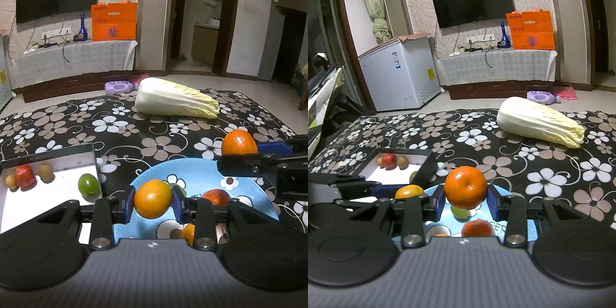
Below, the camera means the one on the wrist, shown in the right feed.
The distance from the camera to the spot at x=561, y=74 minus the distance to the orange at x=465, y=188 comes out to 150 cm.
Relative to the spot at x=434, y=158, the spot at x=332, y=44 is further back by 125 cm.
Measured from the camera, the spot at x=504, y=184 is 30 cm away.
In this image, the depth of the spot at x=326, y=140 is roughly 102 cm.
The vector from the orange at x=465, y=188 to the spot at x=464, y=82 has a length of 182 cm.
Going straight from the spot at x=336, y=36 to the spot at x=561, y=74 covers 295 cm.
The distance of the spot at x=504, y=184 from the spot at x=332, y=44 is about 279 cm.
